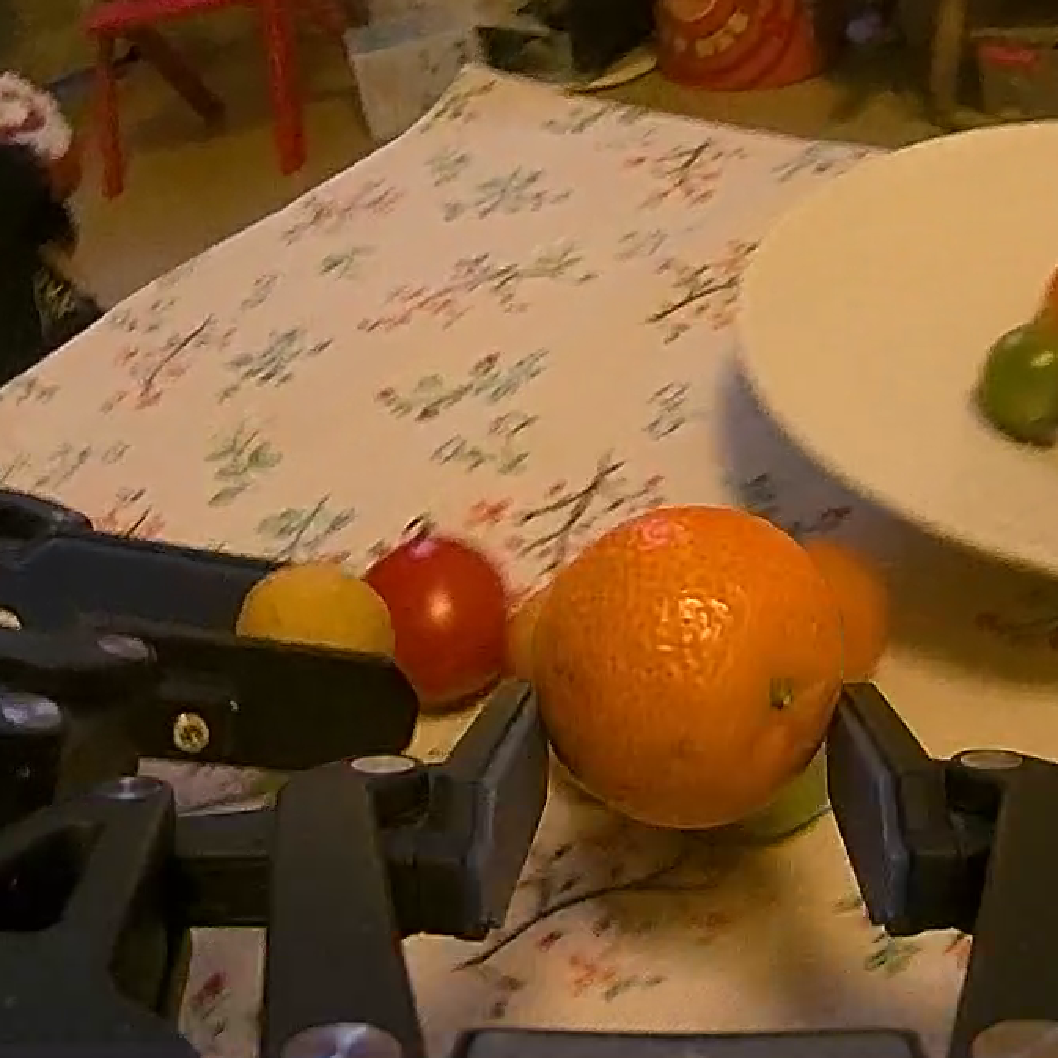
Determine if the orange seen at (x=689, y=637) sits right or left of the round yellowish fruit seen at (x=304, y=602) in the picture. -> Right.
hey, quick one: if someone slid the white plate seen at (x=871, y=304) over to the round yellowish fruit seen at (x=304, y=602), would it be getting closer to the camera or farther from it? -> Closer.
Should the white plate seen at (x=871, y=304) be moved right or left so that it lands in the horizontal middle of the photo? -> Left.
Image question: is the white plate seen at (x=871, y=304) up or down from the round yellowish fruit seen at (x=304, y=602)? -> Up.
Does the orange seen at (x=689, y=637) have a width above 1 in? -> Yes.
